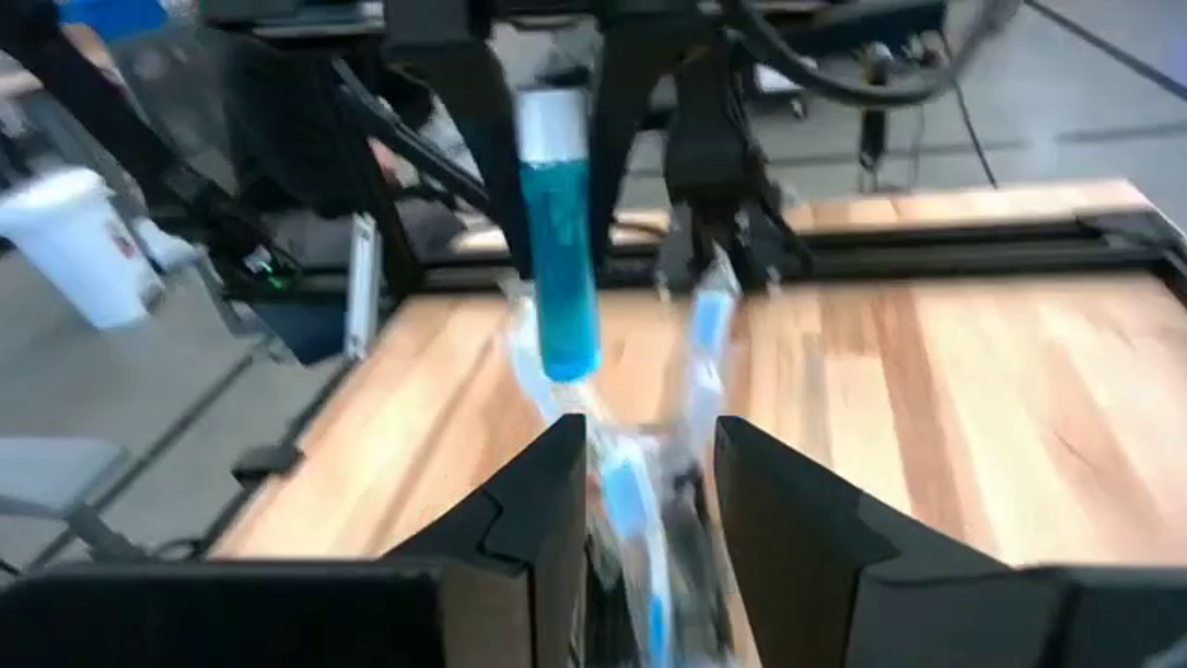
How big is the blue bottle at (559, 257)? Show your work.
Actual size ≈ 8.9 cm
Edge pixels: (550, 90), (566, 381)
Size in pixels = √((566 - 550)² + (381 - 90)²) = 291 px
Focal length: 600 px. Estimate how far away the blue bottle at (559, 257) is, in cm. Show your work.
Distance = focal length · actual size / size in pixels = 600 · 8.9 / 291 = 18.4 cm
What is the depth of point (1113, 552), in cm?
33.2
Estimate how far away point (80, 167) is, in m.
2.65
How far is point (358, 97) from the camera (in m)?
0.57
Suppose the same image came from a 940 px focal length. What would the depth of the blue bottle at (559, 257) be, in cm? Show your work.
Distance = focal length · actual size / size in pixels = 940 · 8.9 / 291 = 28.7 cm
